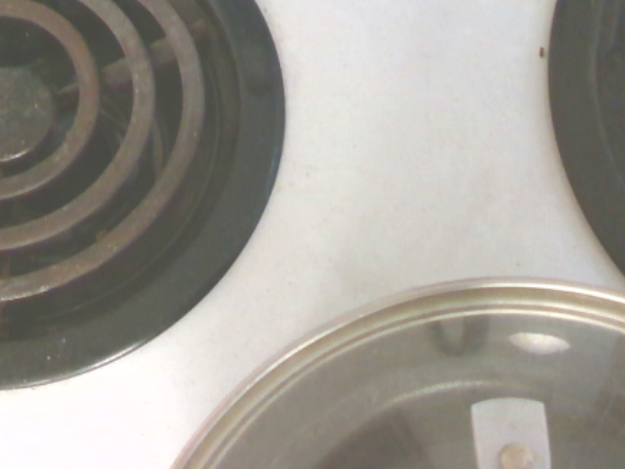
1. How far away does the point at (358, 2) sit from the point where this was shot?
~31.2 centimetres
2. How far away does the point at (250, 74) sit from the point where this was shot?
~30.3 centimetres
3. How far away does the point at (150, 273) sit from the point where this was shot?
~28.5 centimetres
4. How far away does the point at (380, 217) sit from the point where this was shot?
~28.9 centimetres
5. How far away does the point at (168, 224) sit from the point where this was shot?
~28.8 centimetres
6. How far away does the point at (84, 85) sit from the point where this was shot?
~30.1 centimetres
